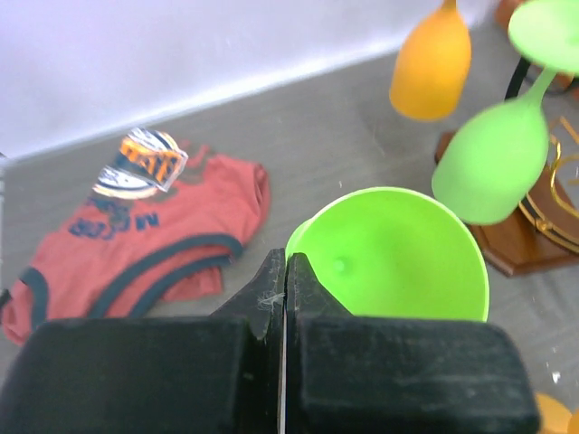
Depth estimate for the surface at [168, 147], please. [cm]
52.4 centimeters
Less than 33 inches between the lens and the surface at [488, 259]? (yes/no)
yes
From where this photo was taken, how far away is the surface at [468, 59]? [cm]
36.4 centimeters
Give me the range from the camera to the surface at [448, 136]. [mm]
514 millimeters
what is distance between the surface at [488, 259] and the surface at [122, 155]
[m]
0.516 meters
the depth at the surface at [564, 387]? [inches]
14.3 inches
